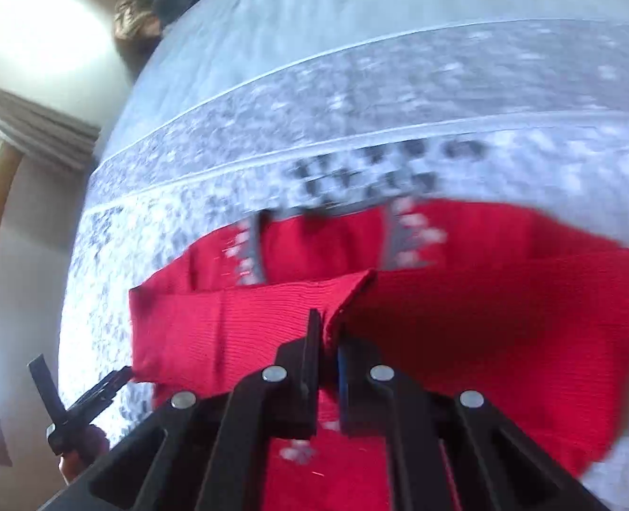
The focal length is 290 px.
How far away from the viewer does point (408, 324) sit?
0.560 ft

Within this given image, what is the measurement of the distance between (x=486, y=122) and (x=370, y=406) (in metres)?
0.239

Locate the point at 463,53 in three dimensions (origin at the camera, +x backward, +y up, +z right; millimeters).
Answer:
(-216, 207, 150)

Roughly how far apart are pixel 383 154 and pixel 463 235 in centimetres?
10.7

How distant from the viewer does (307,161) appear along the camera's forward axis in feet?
0.968

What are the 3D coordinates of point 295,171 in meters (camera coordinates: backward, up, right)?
(-0.301, 0.088, -0.020)

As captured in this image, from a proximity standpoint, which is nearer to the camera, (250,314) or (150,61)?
(250,314)

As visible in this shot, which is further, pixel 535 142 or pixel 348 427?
pixel 535 142

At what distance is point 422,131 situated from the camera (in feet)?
0.761

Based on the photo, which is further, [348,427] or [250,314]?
[250,314]

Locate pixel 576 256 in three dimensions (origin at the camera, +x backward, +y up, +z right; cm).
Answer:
(-13.2, -0.2, 17.0)

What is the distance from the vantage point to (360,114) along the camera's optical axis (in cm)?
27.2

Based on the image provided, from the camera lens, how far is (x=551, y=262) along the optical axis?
142 millimetres

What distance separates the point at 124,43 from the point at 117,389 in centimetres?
173.4

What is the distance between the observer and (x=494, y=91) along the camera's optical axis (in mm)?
195

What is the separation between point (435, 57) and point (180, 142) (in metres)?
0.416

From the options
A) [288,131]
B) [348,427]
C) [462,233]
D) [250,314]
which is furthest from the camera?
[288,131]

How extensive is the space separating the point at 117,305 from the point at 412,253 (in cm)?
49.6

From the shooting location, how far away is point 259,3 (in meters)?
0.456

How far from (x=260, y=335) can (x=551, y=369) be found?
0.223 m

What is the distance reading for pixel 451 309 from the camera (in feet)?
0.541

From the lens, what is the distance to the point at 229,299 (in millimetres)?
273

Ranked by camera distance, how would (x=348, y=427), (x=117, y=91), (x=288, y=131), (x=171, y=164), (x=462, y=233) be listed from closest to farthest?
1. (x=348, y=427)
2. (x=462, y=233)
3. (x=288, y=131)
4. (x=171, y=164)
5. (x=117, y=91)
